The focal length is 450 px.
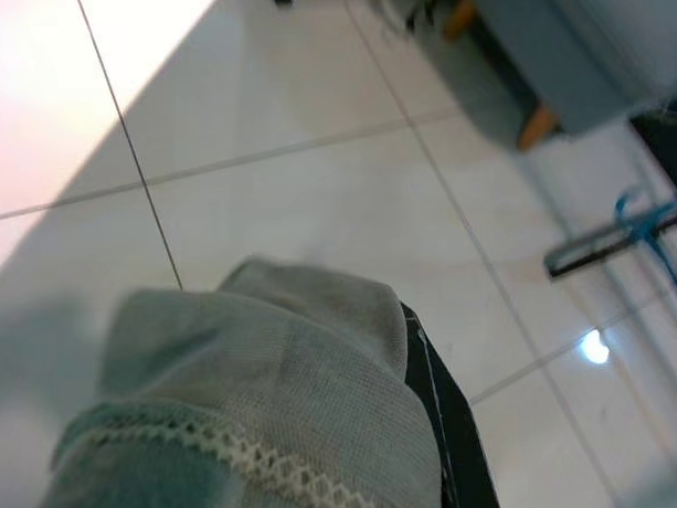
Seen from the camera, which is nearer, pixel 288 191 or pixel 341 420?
pixel 341 420

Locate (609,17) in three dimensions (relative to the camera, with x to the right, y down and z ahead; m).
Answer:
(0.480, -0.421, 0.789)

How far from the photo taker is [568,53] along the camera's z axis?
845 millimetres

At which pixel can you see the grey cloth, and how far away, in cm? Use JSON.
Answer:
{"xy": [264, 400], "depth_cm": 6.5}

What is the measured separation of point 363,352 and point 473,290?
33.62 inches

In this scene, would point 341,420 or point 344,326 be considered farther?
point 344,326

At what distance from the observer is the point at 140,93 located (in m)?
0.837

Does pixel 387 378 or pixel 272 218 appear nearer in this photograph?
pixel 387 378

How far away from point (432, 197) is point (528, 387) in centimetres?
41.5

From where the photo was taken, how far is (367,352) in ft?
0.246

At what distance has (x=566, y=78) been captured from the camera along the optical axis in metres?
0.863

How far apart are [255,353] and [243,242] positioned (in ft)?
2.437

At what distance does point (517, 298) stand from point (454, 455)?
2.993ft

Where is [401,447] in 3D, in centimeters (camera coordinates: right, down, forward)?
(0.9, 2.8, 6.4)

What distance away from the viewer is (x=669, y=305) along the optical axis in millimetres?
1003

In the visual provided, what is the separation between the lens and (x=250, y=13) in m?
0.954

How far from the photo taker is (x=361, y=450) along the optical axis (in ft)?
0.205

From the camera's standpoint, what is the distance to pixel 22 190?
0.732 m
